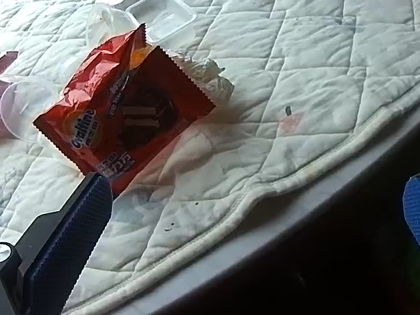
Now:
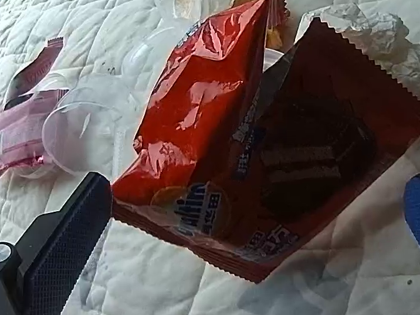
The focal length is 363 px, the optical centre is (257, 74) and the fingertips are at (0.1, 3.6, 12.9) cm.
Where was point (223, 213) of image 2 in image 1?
[98, 134]
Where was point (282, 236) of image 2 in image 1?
[126, 159]
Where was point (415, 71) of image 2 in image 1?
[212, 86]
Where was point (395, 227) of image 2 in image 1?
[192, 173]
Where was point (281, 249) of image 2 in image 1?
[125, 169]
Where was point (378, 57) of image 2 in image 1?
[191, 75]
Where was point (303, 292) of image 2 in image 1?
[135, 206]
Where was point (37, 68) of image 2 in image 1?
out of view
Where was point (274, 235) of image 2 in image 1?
[122, 158]
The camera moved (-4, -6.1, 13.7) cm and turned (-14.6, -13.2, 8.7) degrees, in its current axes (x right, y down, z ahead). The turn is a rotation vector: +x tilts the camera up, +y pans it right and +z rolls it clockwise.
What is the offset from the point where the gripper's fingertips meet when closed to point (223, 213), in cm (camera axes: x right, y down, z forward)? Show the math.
Same point in image 1: (98, 134)
Lens distortion: significant, but it mostly cancels in the depth
Without the rotation = (98, 134) rotated by (14.6, 13.2, -8.7) degrees = (195, 55)
Shift in y = 55 − 213 = -158 px
Pixels from centre = 55 − 74 = -19 px
Depth = (focal length × move down − pixels from centre × move ahead) ÷ shift = (363 × (-6.1) − (-19) × 13.7) ÷ (-158) = (-2214.3 − (-260.3)) ÷ (-158) = -1954 ÷ (-158) = 12.4 cm
Right of the camera ≈ -1.2 cm
Down from the camera ≈ 5.0 cm
Offset = (right, down, depth) − fingertips = (-1.2, 5.0, 12.4) − (0.1, 3.6, 12.9) = (-1.3, 1.4, -0.5) cm
Between the fingers? maybe
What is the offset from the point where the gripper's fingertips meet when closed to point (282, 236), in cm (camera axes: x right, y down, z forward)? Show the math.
Same point in image 1: (126, 159)
Lens distortion: significant, but it mostly cancels in the depth
Without the rotation = (126, 159) rotated by (14.6, 13.2, -8.7) degrees = (224, 74)
Shift in y = 74 − 236 = -162 px
Pixels from centre = 74 − 74 = 0 px
Depth = (focal length × move down − pixels from centre × move ahead) ÷ shift = (363 × (-6.1) − 0 × 13.7) ÷ (-162) = (-2214.3 − 0) ÷ (-162) = -2214.3 ÷ (-162) = 13.7 cm
Right of the camera ≈ 1.0 cm
Down from the camera ≈ 6.5 cm
Offset = (right, down, depth) − fingertips = (1.0, 6.5, 13.7) − (0.1, 3.6, 12.9) = (0.9, 2.9, 0.8) cm
Between the fingers? no
